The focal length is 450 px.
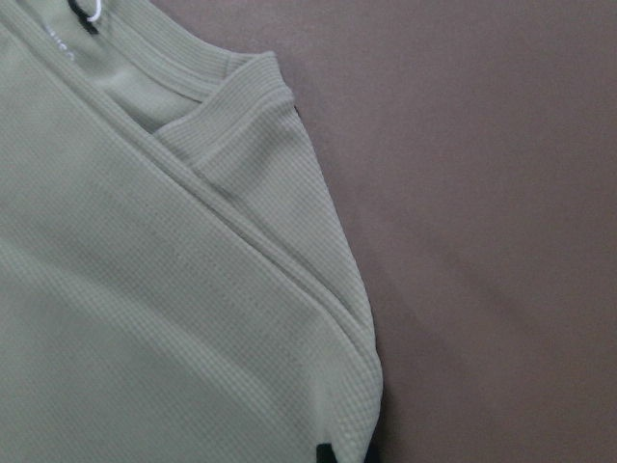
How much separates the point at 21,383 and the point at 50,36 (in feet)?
0.507

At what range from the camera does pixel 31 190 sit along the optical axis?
0.195 m

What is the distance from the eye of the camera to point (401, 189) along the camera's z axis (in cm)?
17.7

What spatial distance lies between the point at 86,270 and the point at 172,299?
40 millimetres

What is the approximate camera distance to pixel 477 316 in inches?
6.50

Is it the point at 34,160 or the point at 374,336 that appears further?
the point at 34,160

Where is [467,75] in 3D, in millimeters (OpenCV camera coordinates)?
(64, -63, 182)

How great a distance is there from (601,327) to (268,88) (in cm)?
15.7

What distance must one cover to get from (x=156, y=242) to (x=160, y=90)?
69 millimetres

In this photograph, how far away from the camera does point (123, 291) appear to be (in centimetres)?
18.1

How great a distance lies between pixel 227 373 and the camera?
0.167 metres

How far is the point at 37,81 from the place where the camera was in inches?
8.05

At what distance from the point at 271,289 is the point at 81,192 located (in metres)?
0.094

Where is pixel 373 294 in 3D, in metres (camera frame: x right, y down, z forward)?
(0.024, 0.025, 0.171)

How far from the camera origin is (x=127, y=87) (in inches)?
7.86

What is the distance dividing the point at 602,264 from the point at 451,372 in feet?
0.223

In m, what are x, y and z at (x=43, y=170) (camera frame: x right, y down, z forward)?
(-0.118, -0.026, 0.197)

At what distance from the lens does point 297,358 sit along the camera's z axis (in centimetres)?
16.7

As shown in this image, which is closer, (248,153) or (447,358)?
(447,358)

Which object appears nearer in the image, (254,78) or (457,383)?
(457,383)

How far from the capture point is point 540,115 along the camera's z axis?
175 mm
